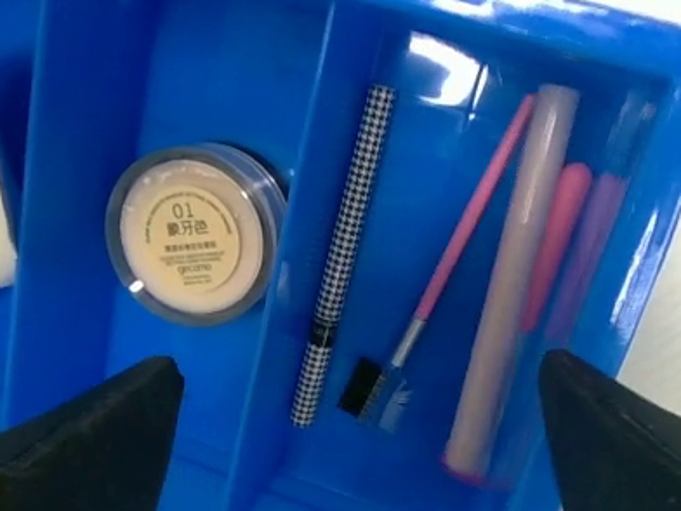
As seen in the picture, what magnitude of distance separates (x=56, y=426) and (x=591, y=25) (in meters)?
0.124

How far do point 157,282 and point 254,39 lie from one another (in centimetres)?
9.1

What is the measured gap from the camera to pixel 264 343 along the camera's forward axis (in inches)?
8.19

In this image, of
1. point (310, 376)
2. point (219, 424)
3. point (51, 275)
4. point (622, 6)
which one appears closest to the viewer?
point (622, 6)

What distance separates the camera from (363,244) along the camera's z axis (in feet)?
0.811

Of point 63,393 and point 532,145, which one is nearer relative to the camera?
point 532,145

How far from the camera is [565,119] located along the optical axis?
8.39 inches

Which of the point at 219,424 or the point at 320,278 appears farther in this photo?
the point at 219,424

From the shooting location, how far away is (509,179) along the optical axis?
0.750ft

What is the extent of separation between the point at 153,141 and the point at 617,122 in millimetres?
163

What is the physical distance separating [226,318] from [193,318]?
0.012 meters

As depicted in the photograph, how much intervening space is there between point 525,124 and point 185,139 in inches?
4.80

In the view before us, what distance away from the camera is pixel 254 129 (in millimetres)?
249

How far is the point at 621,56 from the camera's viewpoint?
0.139 meters

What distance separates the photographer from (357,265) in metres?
0.249

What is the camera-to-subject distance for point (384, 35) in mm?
227

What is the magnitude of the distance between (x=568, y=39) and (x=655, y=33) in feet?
0.056

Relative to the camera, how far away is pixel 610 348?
152 millimetres

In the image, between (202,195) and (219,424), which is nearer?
(202,195)

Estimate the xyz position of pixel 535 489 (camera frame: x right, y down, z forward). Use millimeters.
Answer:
(48, 58, 165)

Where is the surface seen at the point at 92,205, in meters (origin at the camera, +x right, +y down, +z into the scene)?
(-0.086, -0.017, 0.245)

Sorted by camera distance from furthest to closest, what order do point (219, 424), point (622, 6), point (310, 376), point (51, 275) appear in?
point (219, 424) > point (310, 376) > point (51, 275) > point (622, 6)

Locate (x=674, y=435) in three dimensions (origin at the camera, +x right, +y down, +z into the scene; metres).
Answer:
(0.046, 0.025, 0.091)
